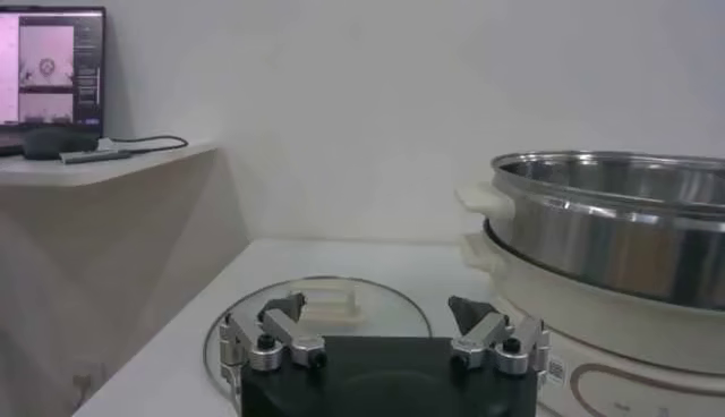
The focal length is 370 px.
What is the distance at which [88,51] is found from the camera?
2.336 feet

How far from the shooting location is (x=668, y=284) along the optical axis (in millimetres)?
263

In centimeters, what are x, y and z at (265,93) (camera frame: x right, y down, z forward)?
(-19.3, -22.8, 72.8)

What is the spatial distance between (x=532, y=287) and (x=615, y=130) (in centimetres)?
48.0

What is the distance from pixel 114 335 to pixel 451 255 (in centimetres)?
86.5

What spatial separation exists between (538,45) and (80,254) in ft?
3.56

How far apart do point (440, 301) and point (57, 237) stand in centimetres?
90.8

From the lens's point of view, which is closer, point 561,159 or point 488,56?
point 561,159

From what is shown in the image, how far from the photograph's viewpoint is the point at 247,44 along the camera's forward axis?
708 mm

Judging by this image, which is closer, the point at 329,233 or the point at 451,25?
the point at 451,25

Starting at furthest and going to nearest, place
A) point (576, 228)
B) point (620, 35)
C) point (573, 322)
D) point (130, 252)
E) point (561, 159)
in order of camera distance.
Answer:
point (130, 252) → point (620, 35) → point (561, 159) → point (573, 322) → point (576, 228)

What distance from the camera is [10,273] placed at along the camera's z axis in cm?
93.1

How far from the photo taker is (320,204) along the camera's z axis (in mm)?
772

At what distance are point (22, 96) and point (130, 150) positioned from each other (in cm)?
39.9

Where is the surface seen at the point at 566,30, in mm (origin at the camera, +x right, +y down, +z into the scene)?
(349, -310, 636)

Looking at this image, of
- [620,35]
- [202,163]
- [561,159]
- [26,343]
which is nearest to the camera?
[561,159]

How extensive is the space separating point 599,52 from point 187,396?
800 mm

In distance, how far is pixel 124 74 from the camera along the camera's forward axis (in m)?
0.75

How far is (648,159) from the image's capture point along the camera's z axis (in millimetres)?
474

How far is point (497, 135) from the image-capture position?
0.70 meters

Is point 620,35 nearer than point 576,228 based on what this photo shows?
No

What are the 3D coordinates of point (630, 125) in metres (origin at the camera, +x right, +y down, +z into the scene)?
(0.471, -0.150, 0.653)

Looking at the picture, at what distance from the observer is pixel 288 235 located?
2.610 feet
